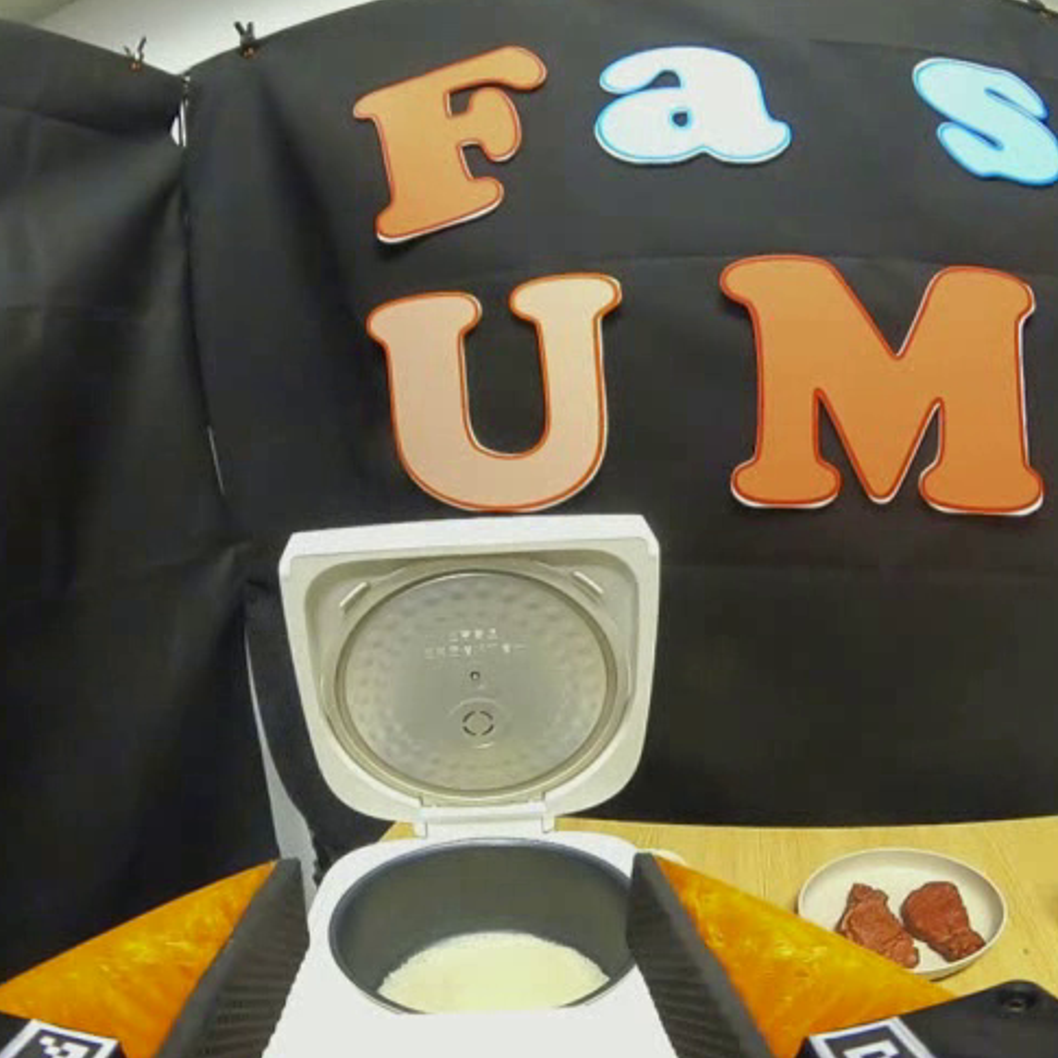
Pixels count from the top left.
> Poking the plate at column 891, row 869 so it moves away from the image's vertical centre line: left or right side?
left
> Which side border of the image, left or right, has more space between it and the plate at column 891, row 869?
left
